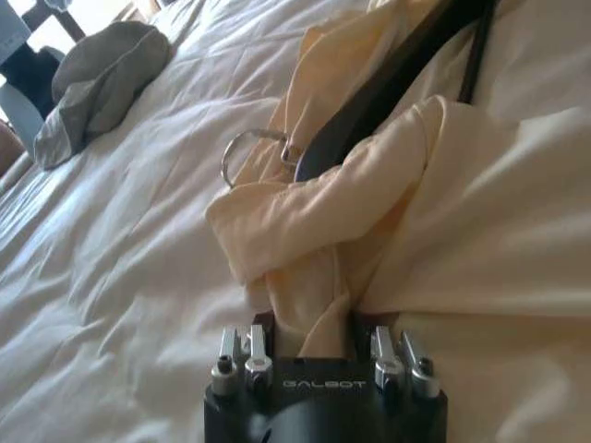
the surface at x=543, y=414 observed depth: 124 mm
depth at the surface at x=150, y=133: 514 mm
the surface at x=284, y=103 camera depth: 336 mm
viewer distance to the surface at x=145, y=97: 683 mm
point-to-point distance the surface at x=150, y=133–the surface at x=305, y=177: 401 mm
